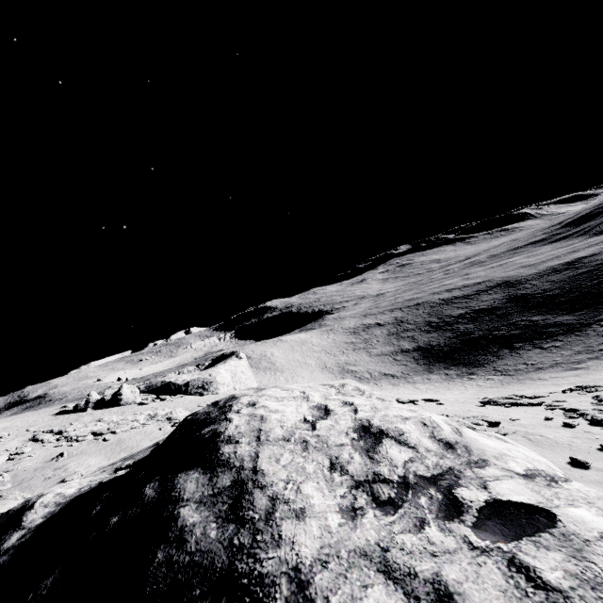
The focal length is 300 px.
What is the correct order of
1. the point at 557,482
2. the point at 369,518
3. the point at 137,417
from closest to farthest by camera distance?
1. the point at 369,518
2. the point at 557,482
3. the point at 137,417

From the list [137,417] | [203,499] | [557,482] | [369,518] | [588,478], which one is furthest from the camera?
[137,417]

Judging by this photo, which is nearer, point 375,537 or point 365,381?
point 375,537

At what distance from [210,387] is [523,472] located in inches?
1697

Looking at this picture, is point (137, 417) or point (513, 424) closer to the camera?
point (513, 424)

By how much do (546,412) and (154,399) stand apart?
3914 cm

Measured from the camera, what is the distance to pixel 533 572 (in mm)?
3148

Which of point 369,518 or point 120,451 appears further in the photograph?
point 120,451

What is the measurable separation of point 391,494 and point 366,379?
217 ft

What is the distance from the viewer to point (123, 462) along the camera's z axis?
1312 centimetres

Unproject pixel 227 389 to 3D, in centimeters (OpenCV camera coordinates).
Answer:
(-1128, 1344, 4600)

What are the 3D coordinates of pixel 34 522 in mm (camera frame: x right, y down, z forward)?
(-5831, 4823, 6582)

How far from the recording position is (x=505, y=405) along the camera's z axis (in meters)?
21.8

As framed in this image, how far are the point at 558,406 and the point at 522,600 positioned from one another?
23.4 metres

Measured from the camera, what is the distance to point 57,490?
25.0ft

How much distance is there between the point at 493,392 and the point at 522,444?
33932 mm

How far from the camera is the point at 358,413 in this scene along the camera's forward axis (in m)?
6.85

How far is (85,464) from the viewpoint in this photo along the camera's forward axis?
1575cm

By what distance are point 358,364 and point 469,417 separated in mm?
59974

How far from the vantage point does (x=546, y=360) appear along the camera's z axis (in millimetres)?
48594

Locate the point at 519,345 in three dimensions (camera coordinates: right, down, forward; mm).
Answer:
(42412, 8519, 58625)

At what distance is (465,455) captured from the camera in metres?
5.57

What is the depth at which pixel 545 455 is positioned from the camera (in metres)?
11.2
